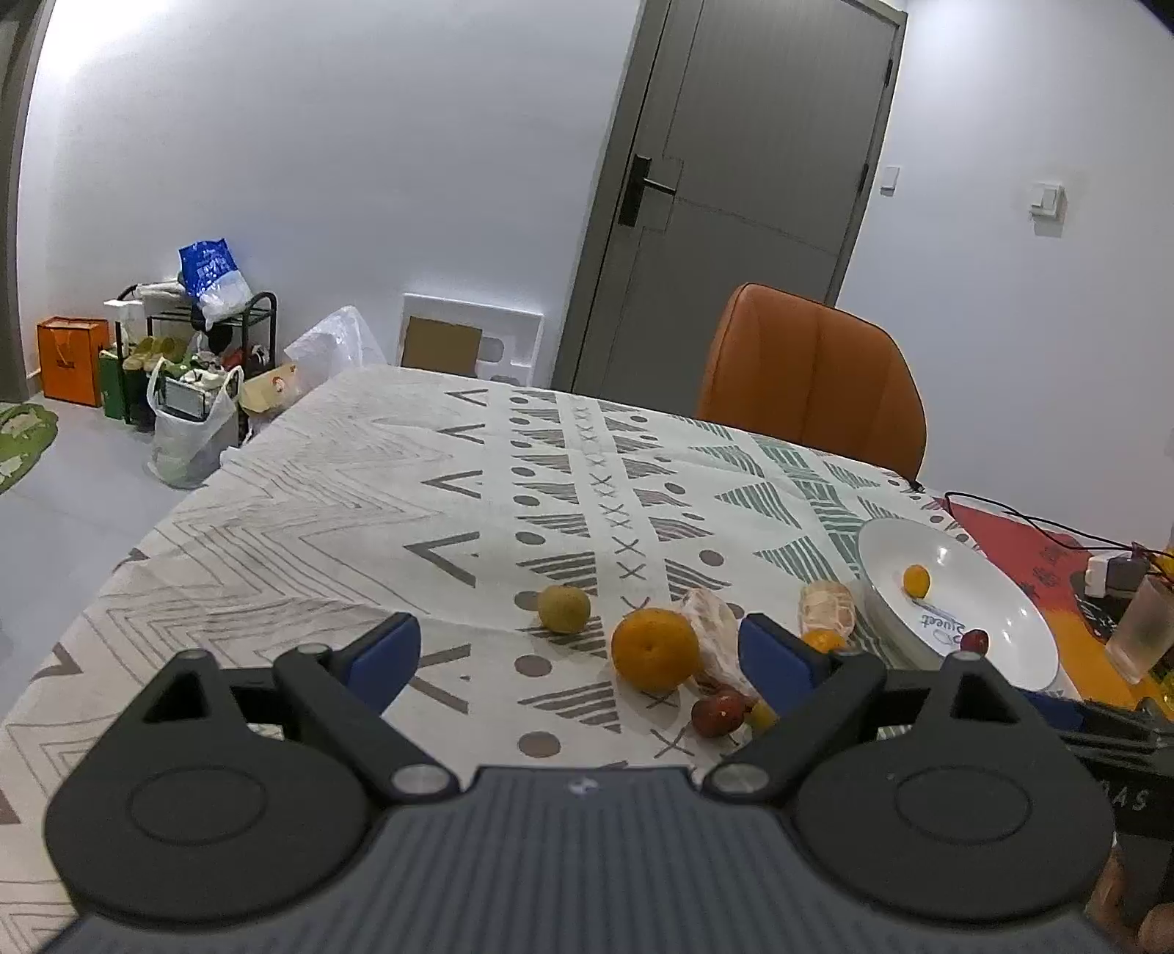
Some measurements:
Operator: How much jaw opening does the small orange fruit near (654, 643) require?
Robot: approximately 4.3 centimeters
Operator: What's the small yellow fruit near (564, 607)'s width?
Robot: approximately 2.7 centimeters
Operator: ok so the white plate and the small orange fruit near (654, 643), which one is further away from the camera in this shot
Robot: the white plate
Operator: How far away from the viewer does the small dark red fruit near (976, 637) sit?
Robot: approximately 31.1 centimeters
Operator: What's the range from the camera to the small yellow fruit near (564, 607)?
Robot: approximately 27.6 centimeters
